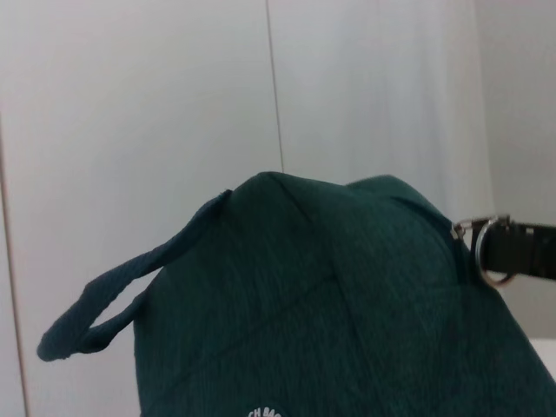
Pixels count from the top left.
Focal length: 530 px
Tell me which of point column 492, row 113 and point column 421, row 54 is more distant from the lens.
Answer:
Point column 492, row 113
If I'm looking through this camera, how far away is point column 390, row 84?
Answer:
About 101.9 centimetres
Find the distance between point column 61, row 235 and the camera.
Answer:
About 43.4 centimetres
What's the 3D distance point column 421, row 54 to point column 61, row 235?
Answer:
About 96.2 centimetres
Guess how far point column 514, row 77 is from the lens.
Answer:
About 158.7 centimetres
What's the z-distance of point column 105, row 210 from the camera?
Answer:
About 47.1 centimetres
